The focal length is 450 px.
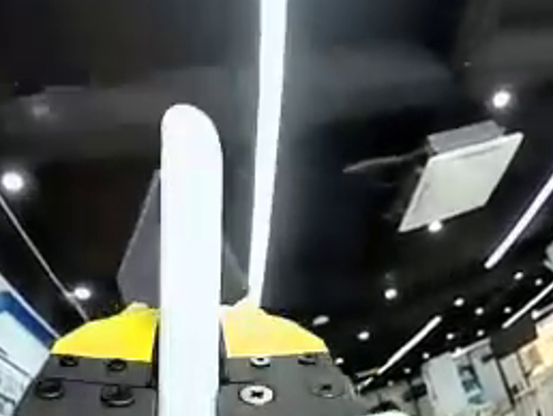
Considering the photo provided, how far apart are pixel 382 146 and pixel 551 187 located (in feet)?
8.324

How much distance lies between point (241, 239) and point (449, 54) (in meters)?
2.116

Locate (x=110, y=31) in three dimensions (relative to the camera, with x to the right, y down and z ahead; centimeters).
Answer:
(-81.8, -86.9, 200.3)

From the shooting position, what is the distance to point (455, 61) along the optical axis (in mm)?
2761

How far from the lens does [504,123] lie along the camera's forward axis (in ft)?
11.235

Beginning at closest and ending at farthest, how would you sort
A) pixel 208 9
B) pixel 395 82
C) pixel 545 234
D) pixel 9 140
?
pixel 208 9 → pixel 9 140 → pixel 395 82 → pixel 545 234

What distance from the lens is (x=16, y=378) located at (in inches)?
110.90

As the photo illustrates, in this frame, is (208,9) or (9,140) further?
(9,140)

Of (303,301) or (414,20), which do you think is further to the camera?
(303,301)

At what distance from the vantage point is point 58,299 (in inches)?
150.00

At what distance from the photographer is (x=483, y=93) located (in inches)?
121.10

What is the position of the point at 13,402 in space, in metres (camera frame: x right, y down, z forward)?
(-1.771, 1.538, 2.682)

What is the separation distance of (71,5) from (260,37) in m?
0.933

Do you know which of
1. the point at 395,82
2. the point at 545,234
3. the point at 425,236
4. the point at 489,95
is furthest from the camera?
the point at 545,234

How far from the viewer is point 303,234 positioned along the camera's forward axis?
383.1 cm

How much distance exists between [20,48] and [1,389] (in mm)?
2284

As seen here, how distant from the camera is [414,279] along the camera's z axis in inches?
203.13

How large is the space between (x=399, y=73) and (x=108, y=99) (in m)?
1.800

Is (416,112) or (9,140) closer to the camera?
(9,140)

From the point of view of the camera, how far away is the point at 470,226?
4.525 metres

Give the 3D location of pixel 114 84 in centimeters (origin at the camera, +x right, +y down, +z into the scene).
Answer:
(-87.2, -65.6, 225.9)

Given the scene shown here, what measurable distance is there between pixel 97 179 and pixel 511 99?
10.419ft

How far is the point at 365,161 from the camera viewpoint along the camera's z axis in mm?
3294
